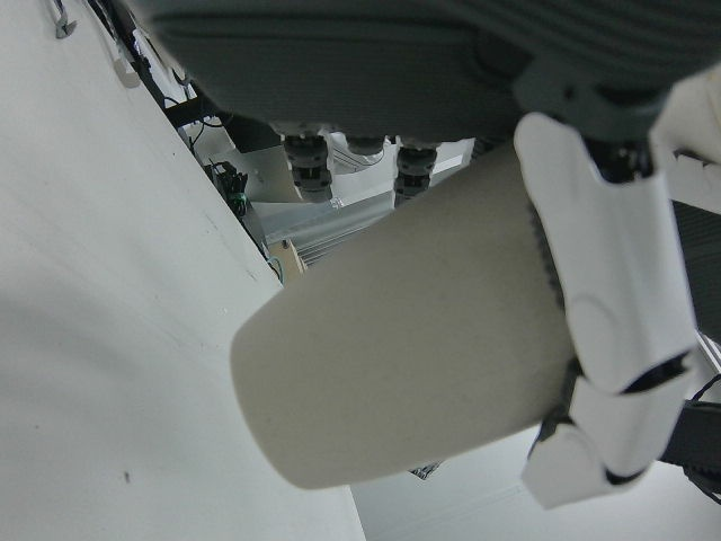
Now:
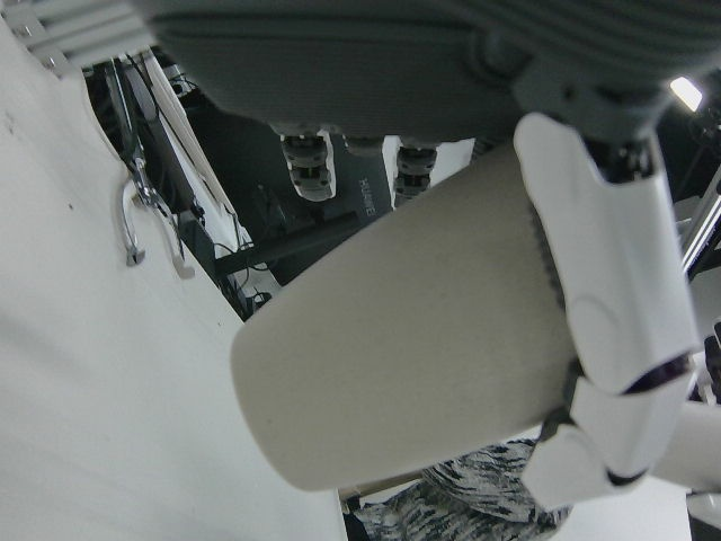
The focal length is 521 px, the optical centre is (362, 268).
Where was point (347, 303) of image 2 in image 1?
moved
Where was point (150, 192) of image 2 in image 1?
out of view
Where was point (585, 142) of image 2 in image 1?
on the gripper
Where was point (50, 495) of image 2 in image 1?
out of view
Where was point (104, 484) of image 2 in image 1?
[48, 228]
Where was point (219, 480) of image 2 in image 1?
[185, 290]
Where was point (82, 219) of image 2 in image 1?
out of view
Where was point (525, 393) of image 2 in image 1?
moved
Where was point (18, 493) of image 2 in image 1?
out of view
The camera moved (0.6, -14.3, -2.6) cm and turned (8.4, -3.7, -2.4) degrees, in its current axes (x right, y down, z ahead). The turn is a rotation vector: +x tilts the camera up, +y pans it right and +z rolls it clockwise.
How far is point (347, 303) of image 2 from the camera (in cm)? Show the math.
Match in image 1: it moved, so can't triangulate
Depth by eye ≈ 11.8 cm
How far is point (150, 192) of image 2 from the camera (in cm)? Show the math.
Match in image 1: out of view, so can't triangulate
Depth by eye ≈ 62.4 cm
